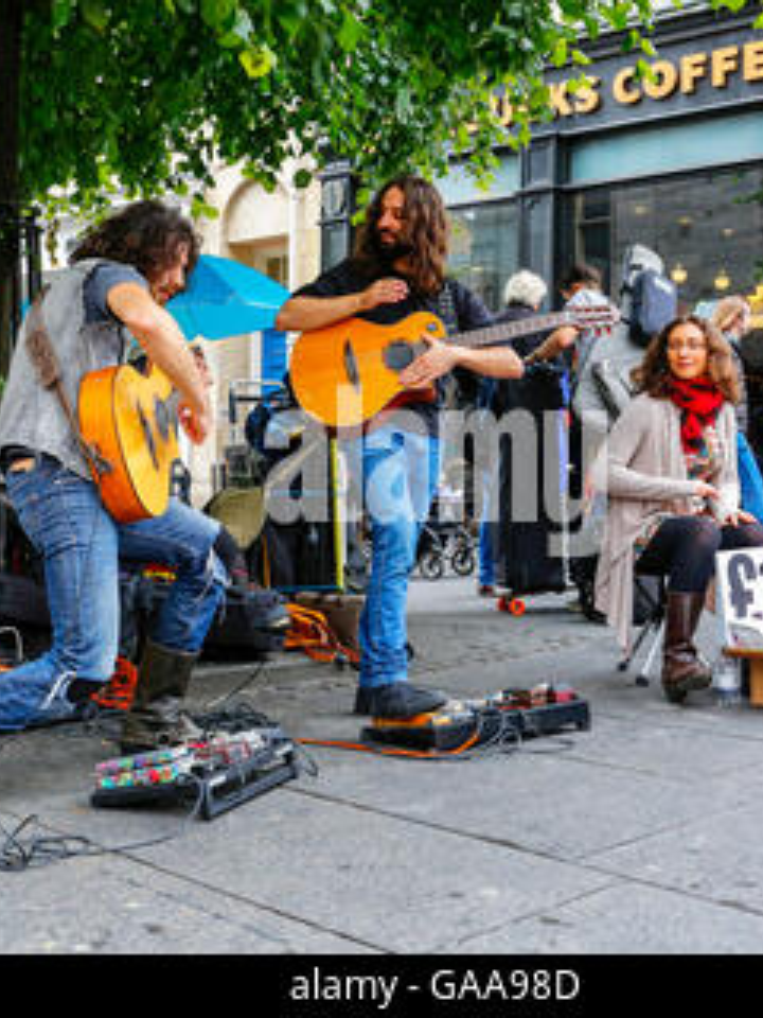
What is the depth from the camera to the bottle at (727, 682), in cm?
533.6
